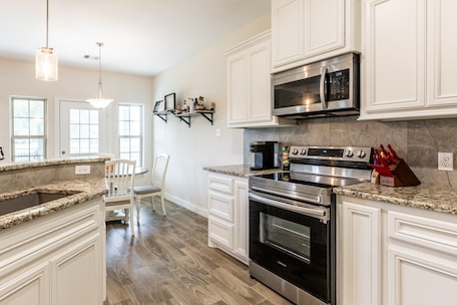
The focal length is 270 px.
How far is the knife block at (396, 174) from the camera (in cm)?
180.5
